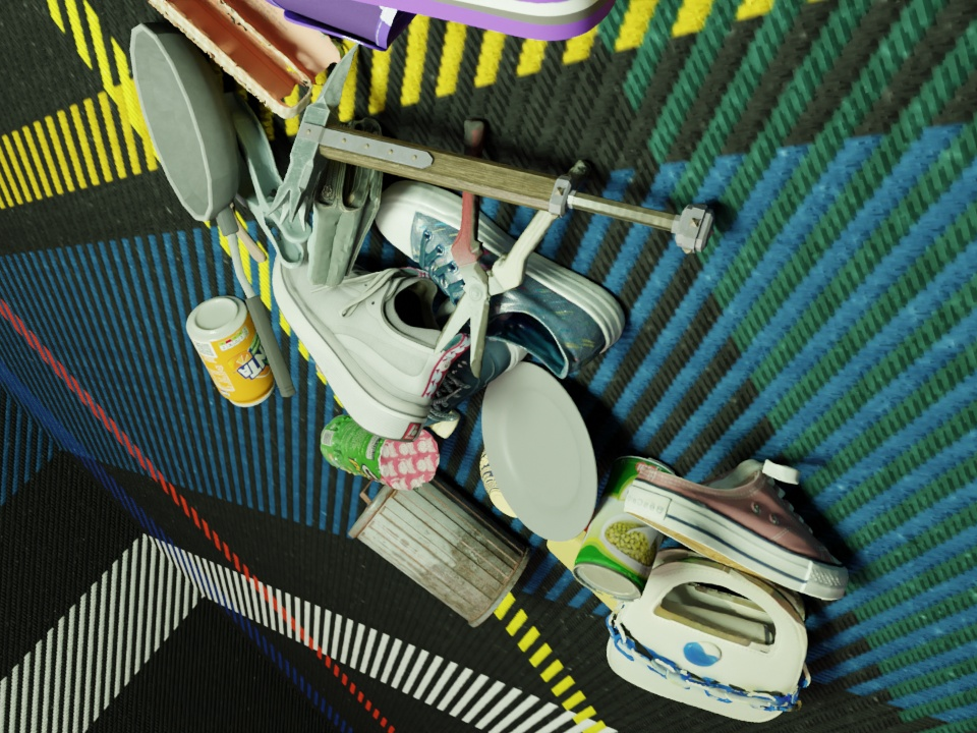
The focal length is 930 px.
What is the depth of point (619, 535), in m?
0.83
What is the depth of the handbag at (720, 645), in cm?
92.5
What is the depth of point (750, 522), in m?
0.72
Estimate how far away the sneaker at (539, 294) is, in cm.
77.1
